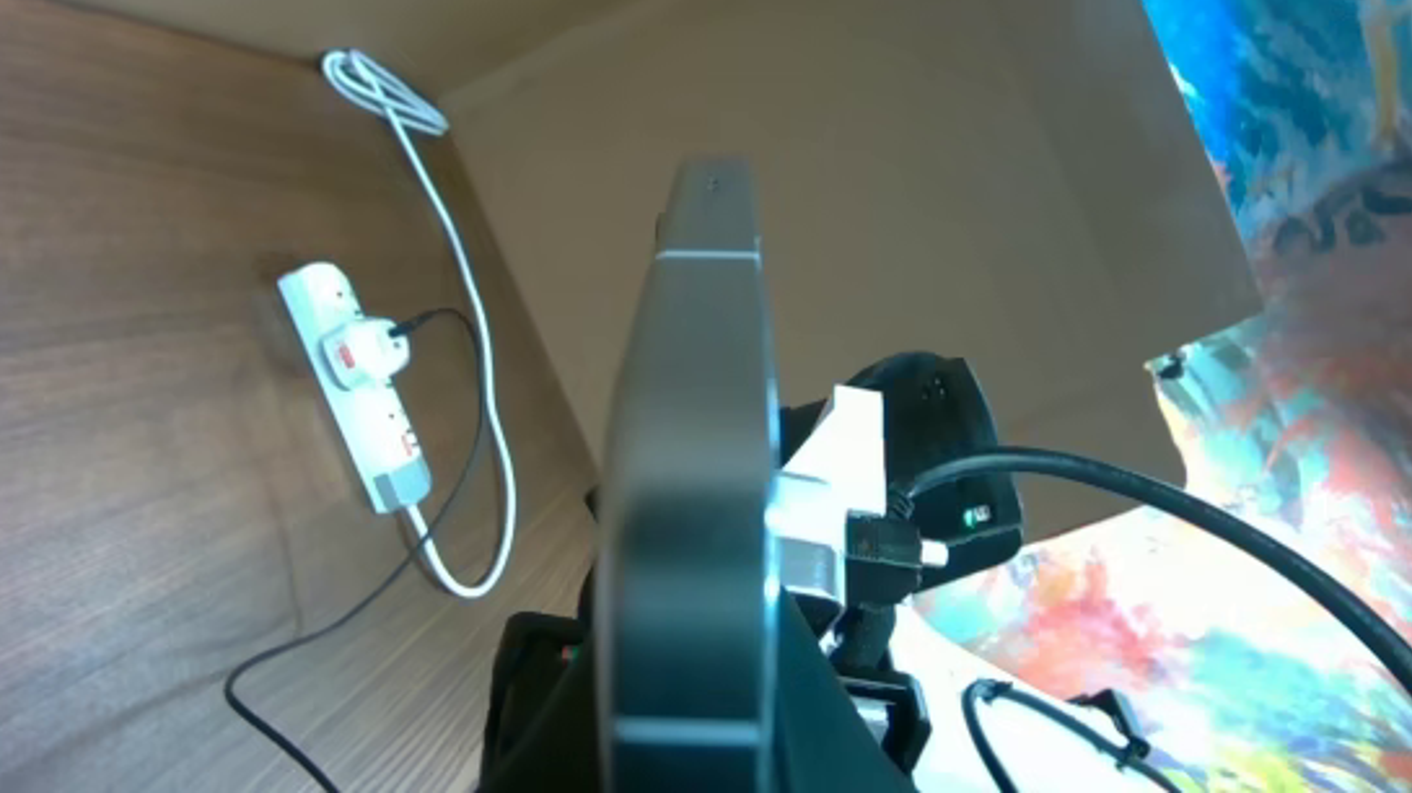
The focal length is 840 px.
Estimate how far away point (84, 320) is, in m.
0.481
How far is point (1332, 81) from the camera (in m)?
2.041
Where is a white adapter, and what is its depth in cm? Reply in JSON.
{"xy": [353, 351], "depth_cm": 62.6}
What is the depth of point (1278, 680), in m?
2.278
